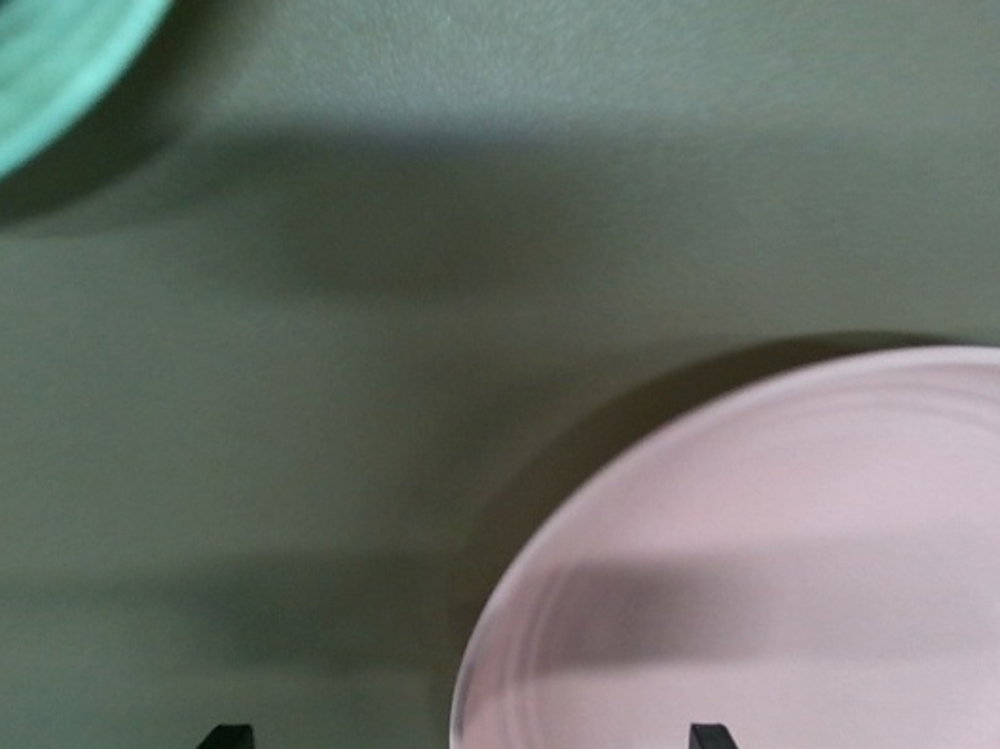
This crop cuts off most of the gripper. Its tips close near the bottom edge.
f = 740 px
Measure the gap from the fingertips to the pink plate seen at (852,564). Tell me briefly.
My estimate: 10.4 centimeters.
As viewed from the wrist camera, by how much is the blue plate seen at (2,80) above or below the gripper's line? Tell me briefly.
13.3 centimeters up.
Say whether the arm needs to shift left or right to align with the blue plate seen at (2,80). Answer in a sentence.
It's left for the blue plate seen at (2,80).
